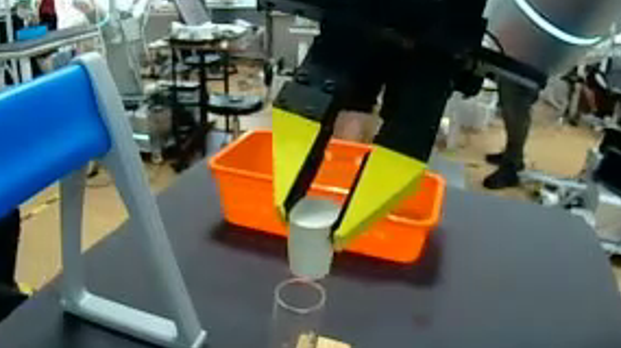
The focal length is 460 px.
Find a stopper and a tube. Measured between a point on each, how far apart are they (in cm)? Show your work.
Stopper: at (314, 240), depth ≈ 15.9 cm
Tube: at (297, 329), depth ≈ 18.0 cm
Difference in the image plane ≈ 3.8 cm
Depth difference = 18.0 − 15.9 = 2.1 cm
Straight-line distance = √(difference in the image plane² + depth difference²) = √(3.8² + 2.1²) = 4.3 cm
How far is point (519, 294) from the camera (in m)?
0.48
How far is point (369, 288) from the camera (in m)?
0.51
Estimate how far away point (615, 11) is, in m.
0.21
